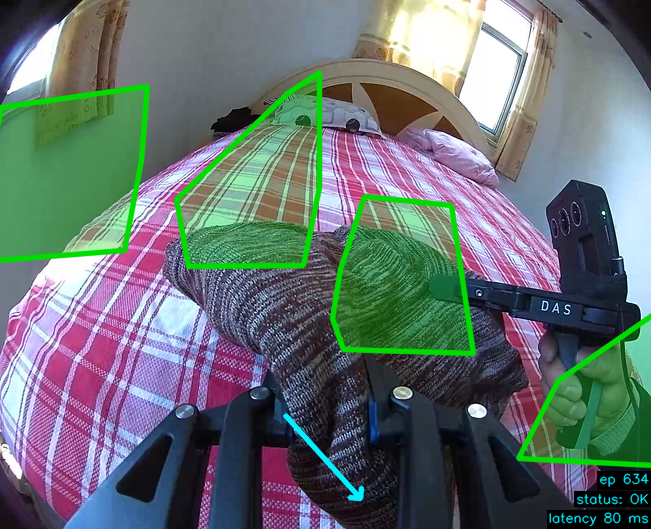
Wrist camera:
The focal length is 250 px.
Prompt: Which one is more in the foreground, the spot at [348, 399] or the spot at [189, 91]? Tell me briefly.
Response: The closer one is the spot at [348, 399].

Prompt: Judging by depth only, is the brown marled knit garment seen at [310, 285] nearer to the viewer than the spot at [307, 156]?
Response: yes

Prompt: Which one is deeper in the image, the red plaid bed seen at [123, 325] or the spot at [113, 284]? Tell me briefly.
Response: The farther one is the spot at [113, 284].

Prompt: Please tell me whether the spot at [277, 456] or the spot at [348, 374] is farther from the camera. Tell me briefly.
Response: I'd go with the spot at [277, 456].

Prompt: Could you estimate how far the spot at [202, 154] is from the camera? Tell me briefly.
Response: About 54.2 cm.

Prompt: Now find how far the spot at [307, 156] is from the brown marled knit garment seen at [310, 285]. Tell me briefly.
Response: 65.1 cm

